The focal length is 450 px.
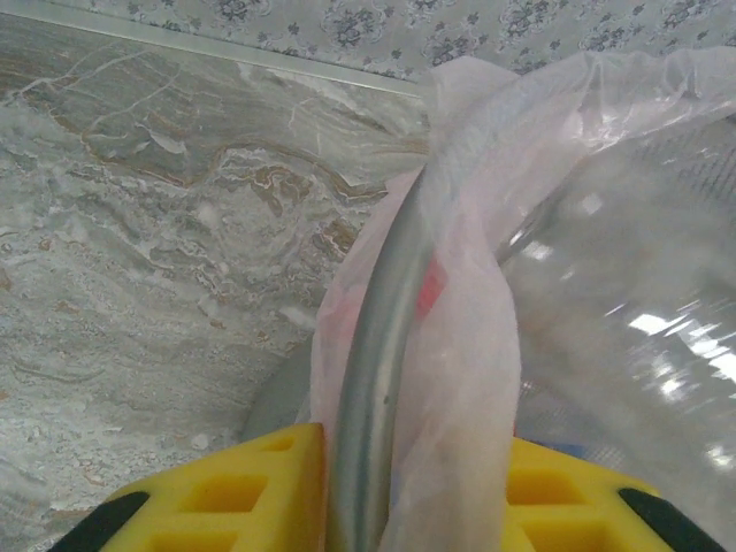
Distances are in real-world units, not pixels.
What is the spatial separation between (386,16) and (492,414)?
47.6 centimetres

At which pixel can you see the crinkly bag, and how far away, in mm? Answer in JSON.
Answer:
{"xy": [460, 346], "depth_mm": 71}

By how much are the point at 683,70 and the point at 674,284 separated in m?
0.117

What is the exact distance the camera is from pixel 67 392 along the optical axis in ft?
0.929

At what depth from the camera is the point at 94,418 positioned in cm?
28.4

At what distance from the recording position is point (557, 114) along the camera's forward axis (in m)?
0.112

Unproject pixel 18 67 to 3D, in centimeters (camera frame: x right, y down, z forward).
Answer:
(-27.1, -16.0, 34.1)

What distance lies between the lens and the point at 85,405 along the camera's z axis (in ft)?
0.934

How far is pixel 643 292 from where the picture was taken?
0.217 metres

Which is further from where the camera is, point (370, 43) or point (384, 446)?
point (370, 43)

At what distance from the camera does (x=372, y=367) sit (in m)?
0.071

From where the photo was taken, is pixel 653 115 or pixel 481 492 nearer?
pixel 481 492

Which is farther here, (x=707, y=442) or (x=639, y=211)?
(x=707, y=442)

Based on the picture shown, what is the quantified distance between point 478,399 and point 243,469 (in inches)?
1.50

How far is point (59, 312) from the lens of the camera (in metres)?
0.296

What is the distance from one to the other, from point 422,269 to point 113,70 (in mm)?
407

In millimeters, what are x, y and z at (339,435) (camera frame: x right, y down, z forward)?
(-5, 24, 69)

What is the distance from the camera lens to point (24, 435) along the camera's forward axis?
0.268 m
